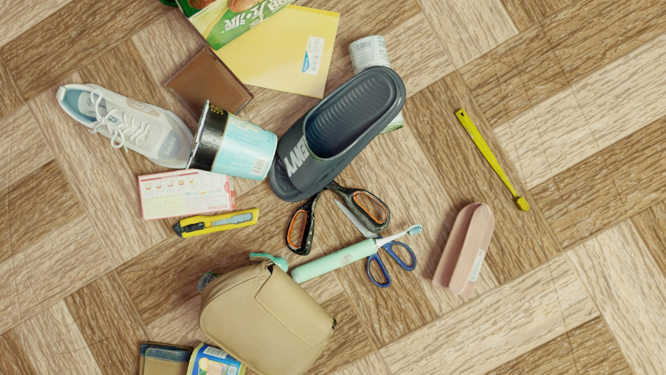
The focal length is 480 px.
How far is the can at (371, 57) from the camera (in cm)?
74.9
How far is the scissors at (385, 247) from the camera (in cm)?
77.4
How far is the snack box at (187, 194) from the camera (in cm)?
79.9
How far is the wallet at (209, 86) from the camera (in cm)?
78.6
